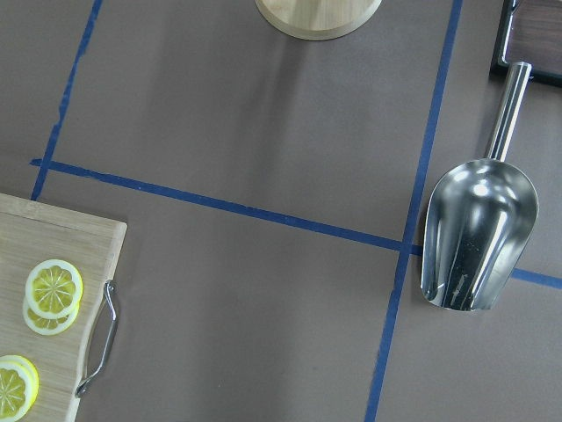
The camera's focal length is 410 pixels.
The surface at (244,254) lies at roughly 42.5cm from the camera.
The estimated depth of the surface at (494,250) from the camera is 37.7cm.
The surface at (78,328) and the surface at (61,409) are 8.0cm apart.
The surface at (61,409) lies at roughly 40.1cm from the camera.
